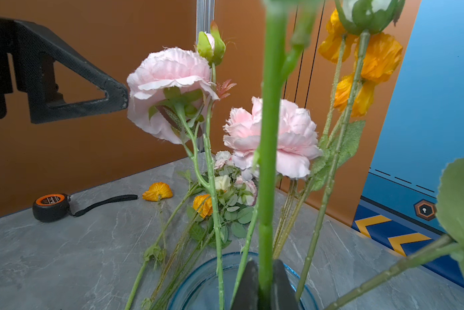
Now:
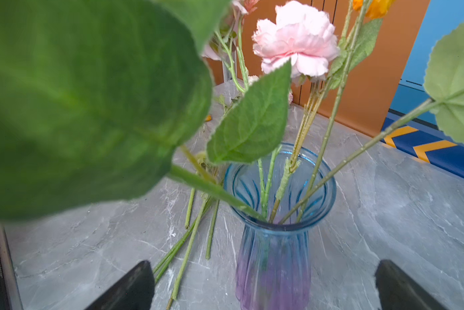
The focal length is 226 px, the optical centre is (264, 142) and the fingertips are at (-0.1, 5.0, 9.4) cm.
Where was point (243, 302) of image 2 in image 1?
out of view
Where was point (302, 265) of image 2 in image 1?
out of view
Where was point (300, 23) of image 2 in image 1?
[280, 119]
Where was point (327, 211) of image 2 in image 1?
out of view
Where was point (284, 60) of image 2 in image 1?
[259, 157]
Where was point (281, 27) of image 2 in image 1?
[258, 121]
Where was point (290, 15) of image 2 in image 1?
[269, 109]
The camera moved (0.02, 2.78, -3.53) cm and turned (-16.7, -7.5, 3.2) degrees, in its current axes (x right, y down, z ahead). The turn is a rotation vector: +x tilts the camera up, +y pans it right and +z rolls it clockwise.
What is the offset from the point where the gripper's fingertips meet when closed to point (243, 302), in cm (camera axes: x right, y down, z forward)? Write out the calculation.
Match in image 1: out of view, so can't triangulate
Depth by eye ≈ 29.3 cm
Right of the camera ≈ -2.8 cm
Down from the camera ≈ 19.5 cm
From the fingertips = (right, down, depth) − fingertips = (-2.8, 19.5, 29.3) − (-0.1, 5.0, 9.4) = (-2.7, 14.5, 19.9) cm
Between the fingers? no
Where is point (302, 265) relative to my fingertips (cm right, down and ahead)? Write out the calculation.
Match in image 1: out of view, so can't triangulate
Depth by eye ≈ 25.2 cm
Right of the camera ≈ 4.2 cm
Down from the camera ≈ 12.9 cm
From the fingertips = (right, down, depth) − fingertips = (4.2, 12.9, 25.2) − (-0.1, 5.0, 9.4) = (4.3, 7.9, 15.8) cm
Between the fingers? no
